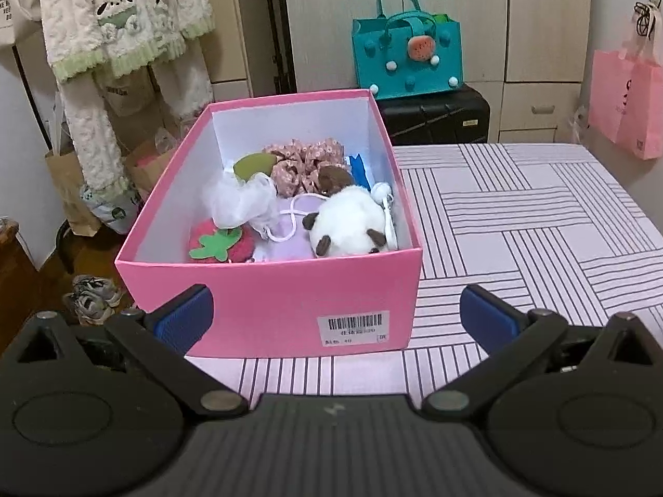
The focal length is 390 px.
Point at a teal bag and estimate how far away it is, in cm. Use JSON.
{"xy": [407, 53], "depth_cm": 96.2}
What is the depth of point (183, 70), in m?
1.14
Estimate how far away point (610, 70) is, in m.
0.89
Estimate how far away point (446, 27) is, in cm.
91.9
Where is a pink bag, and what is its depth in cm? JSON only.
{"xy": [627, 81], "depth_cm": 83.1}
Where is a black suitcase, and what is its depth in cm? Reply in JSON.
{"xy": [453, 117], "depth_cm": 101.1}
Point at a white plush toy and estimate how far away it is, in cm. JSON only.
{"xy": [349, 225], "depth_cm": 30.5}
